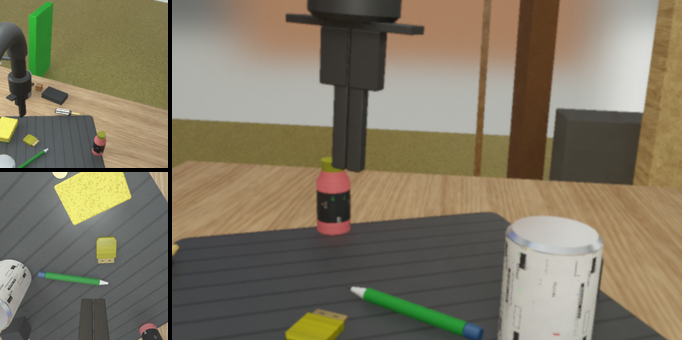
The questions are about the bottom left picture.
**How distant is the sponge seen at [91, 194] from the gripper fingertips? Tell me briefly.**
Around 0.157 meters to the sponge seen at [91, 194].

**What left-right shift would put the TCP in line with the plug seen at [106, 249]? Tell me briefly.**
0.025 meters right, roughly.

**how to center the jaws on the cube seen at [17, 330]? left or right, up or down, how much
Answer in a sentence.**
Shift it 0.156 meters left and 0.168 meters down.

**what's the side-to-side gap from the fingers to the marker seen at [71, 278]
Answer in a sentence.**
It's 0.041 meters left.

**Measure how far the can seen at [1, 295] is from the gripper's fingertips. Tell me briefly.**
0.140 meters from the fingertips.

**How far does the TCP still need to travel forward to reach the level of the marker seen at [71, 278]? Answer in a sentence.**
That'd be 0.140 meters.

